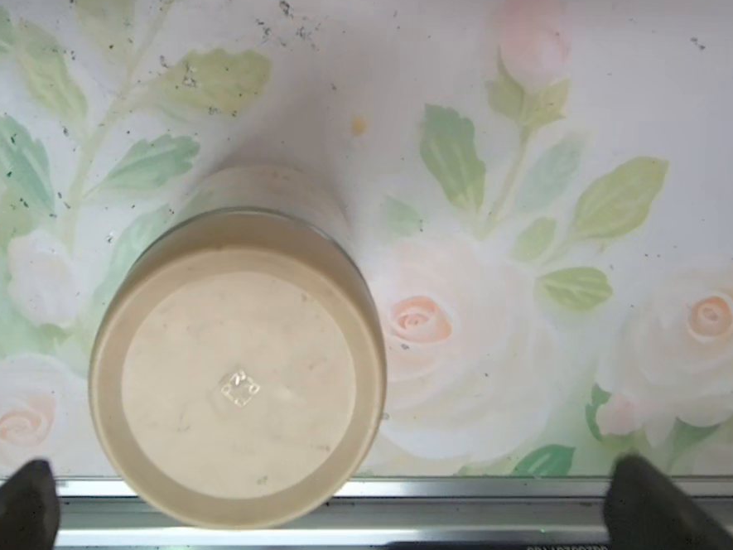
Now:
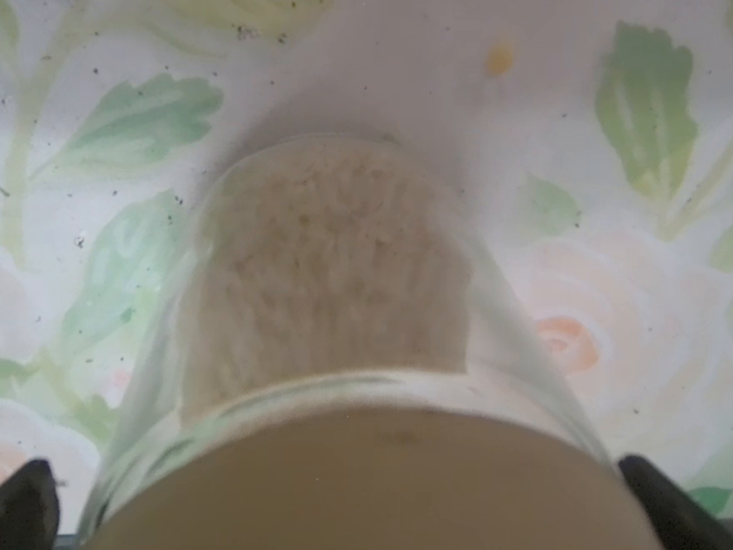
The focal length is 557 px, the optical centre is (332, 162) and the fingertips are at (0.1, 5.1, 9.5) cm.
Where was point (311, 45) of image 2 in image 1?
[250, 117]
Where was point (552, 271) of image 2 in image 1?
[409, 262]
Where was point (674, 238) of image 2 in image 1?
[486, 239]
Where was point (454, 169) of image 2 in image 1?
[338, 191]
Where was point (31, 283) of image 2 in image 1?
[76, 267]
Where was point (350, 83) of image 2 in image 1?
[273, 139]
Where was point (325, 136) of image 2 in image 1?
[254, 166]
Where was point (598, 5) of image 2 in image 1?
[412, 94]
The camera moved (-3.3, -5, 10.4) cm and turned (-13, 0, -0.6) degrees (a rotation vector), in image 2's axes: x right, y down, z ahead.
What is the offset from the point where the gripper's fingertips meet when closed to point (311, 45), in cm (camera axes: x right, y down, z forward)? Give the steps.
Same point in image 1: (250, 117)
Lens distortion: small
Without the rotation = (250, 117) rotated by (13, 0, 0.6) degrees = (247, -16)
Shift in x = 247 - 311 = -64 px
Pixels from centre = 247 - 332 = -85 px
Depth = (focal length * move right - pixels from centre * move ahead) / shift = (557 * (-3.3) - (-85) * 10.4) / (-64) = (-1838.1 - (-884)) / (-64) = -954.1 / (-64) = 14.9 cm
Right of the camera ≈ -0.6 cm
Down from the camera ≈ -2.9 cm
From the fingertips = (right, down, depth) - fingertips = (-0.6, -2.9, 14.9) - (0.1, 5.1, 9.5) = (-0.7, -8.0, 5.4) cm
Would the fingertips close on that exact spot? no
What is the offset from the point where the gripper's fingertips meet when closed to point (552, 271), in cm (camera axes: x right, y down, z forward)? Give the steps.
Same point in image 1: (409, 262)
Lens distortion: small
Without the rotation = (409, 262) rotated by (13, 0, 0.6) degrees = (407, 135)
Shift in x = 407 - 552 = -145 px
Pixels from centre = 407 - 332 = 75 px
Depth = (focal length * move right - pixels from centre * move ahead) / shift = (557 * (-3.3) - 75 * 10.4) / (-145) = (-1838.1 - 780) / (-145) = -2618.1 / (-145) = 18.1 cm
Right of the camera ≈ 7.2 cm
Down from the camera ≈ 3.3 cm
From the fingertips = (right, down, depth) - fingertips = (7.2, 3.3, 18.1) - (0.1, 5.1, 9.5) = (7.1, -1.8, 8.6) cm
Would the fingertips close on that exact spot? no
